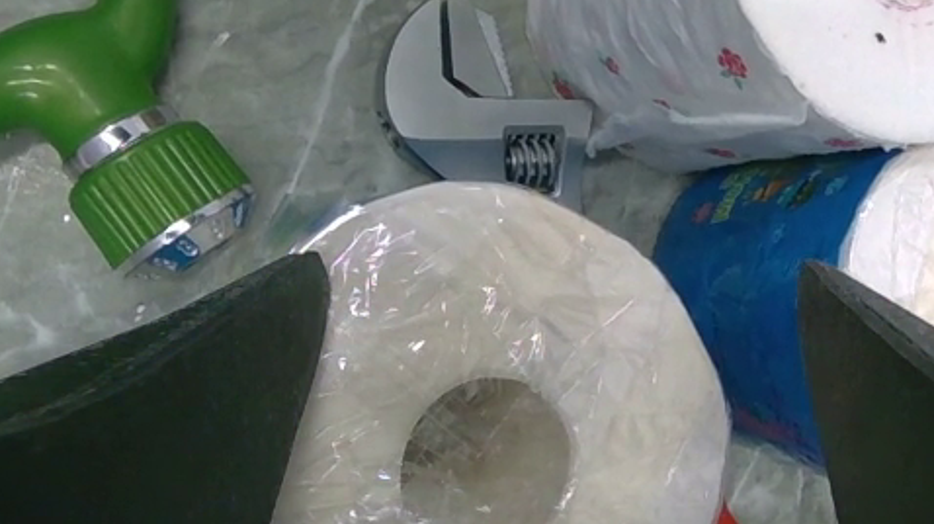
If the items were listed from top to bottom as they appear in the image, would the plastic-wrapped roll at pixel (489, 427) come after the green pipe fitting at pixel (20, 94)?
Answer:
Yes
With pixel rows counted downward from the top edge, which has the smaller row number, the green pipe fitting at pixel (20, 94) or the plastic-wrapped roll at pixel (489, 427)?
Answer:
The green pipe fitting
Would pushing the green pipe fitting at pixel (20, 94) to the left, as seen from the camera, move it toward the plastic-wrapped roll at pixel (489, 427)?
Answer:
No
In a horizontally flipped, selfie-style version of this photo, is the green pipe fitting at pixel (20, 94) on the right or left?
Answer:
Right
